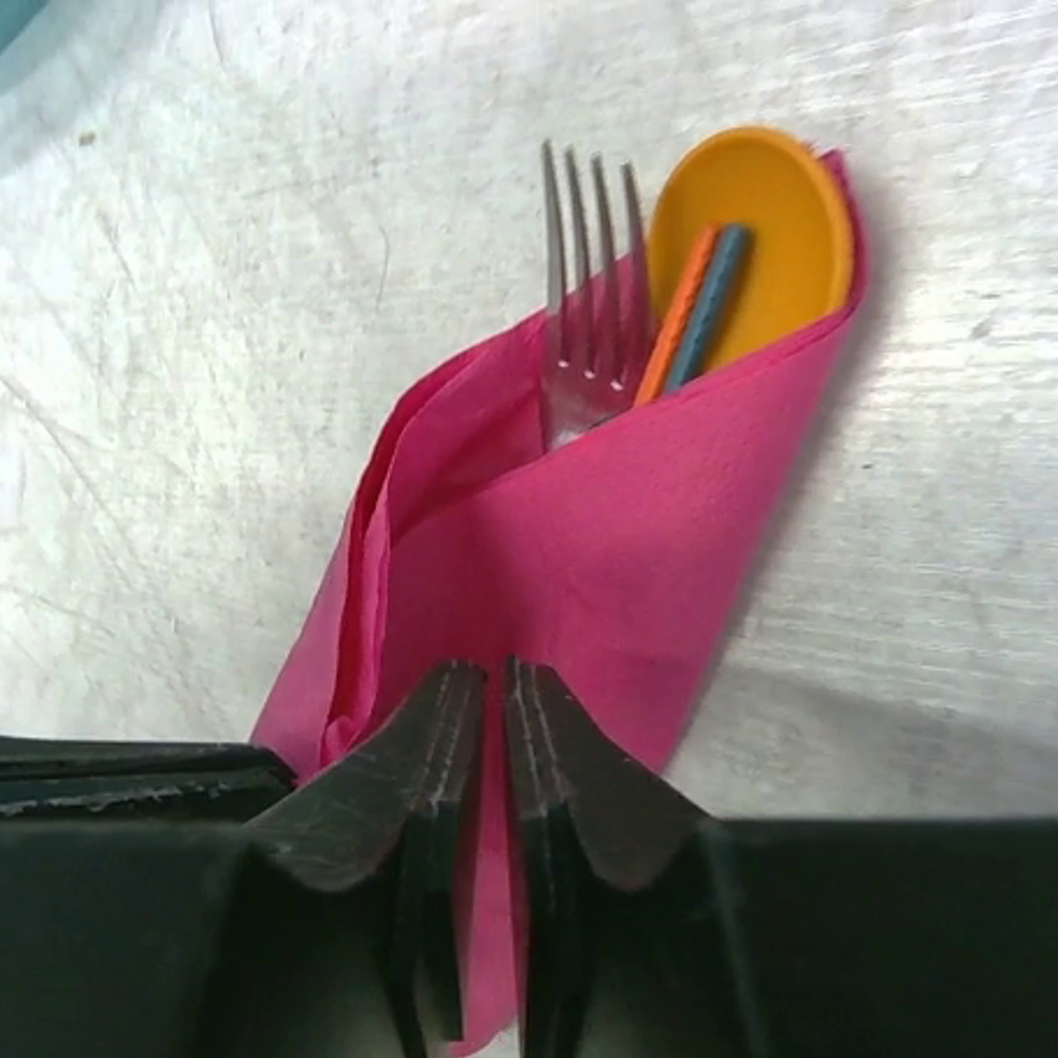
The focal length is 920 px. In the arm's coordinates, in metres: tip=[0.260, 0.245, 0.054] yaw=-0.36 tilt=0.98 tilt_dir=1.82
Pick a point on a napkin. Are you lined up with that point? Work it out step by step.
Napkin: pixel (595, 555)
Where the gripper would land if lowered straight down: (618, 630)
Offset right in the picture ≈ -0.003 m
Offset up in the picture ≈ 0.015 m
Picture right, in the arm's axes = (cos(yaw), sin(yaw)) = (cos(-0.36), sin(-0.36)) = (0.936, -0.352)
Picture up, in the arm's axes = (-sin(yaw), cos(yaw)) = (0.352, 0.936)
Move = offset right × picture right + offset up × picture up = -0.003 × (0.936, -0.352) + 0.015 × (0.352, 0.936) = (0.002, 0.015) m
Goal = tip + move = (0.260, 0.245) + (0.002, 0.015) = (0.262, 0.260) m
Length of the move = √(0.002² + 0.015²) = 0.015 m
Lined up (within 0.02 m)? 0.015 < 0.02, so yes
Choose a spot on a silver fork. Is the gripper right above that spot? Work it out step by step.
Silver fork: pixel (599, 323)
Where the gripper would land if lowered straight down: (618, 630)
Offset right in the picture ≈ -0.010 m
Offset up in the picture ≈ 0.061 m
Picture right, in the arm's axes = (cos(yaw), sin(yaw)) = (cos(-0.36), sin(-0.36)) = (0.936, -0.352)
Picture up, in the arm's axes = (-sin(yaw), cos(yaw)) = (0.352, 0.936)
Move = offset right × picture right + offset up × picture up = -0.010 × (0.936, -0.352) + 0.061 × (0.352, 0.936) = (0.012, 0.061) m
Goal = tip + move = (0.260, 0.245) + (0.012, 0.061) = (0.272, 0.306) m
Length of the move = √(0.012² + 0.061²) = 0.062 m
Lined up (within 0.02 m)? 0.062 ≥ 0.02, so no
